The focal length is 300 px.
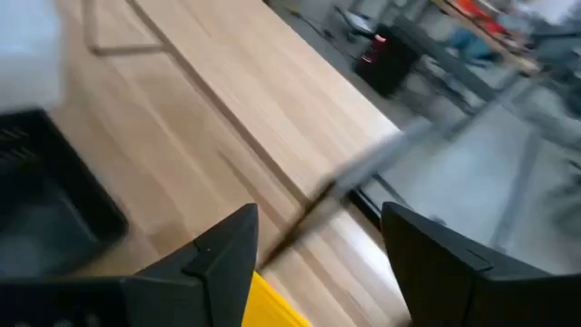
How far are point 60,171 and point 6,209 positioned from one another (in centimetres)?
5.0

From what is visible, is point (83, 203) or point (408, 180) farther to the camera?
point (408, 180)

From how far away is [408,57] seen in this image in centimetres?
235.8

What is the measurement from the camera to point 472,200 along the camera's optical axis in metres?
2.118

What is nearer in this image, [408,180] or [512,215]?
[408,180]

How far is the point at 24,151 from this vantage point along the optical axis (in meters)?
0.284

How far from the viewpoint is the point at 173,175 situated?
368 millimetres

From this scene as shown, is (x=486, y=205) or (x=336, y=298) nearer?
(x=336, y=298)

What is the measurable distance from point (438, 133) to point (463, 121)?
0.559 m

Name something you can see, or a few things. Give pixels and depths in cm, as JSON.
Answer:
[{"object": "yellow basket", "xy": [271, 304], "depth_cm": 26.7}]

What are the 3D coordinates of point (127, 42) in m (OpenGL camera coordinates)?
(-0.281, 0.203, -0.486)

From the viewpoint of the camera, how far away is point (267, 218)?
38.6 centimetres

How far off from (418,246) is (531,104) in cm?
433.3

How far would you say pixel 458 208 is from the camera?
198.6cm

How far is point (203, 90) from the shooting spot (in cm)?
49.0

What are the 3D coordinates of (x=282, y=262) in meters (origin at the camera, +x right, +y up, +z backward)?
(-0.016, -0.120, -0.356)

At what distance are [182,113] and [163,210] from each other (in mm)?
165

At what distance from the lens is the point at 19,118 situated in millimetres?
264
